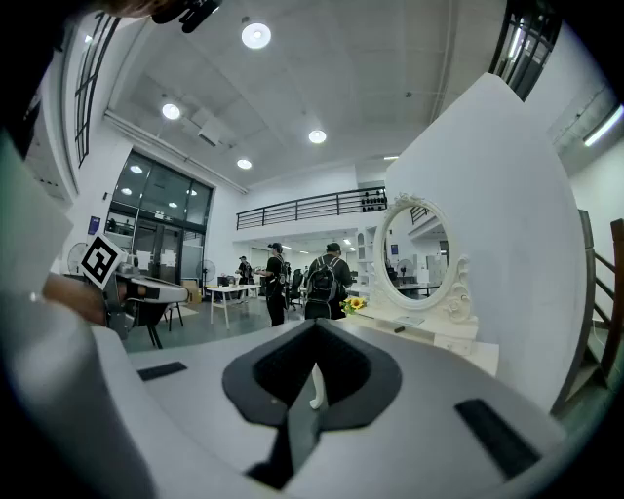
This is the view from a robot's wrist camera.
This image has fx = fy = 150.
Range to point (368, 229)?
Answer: 2.76 m.
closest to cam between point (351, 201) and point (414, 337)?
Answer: Point (414, 337).
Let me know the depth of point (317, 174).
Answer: 5.18 m.
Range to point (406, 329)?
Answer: 0.75 m.
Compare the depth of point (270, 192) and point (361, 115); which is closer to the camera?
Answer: Point (361, 115).
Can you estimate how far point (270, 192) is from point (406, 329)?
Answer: 6.10 m.
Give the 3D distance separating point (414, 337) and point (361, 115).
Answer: 5.15 m.
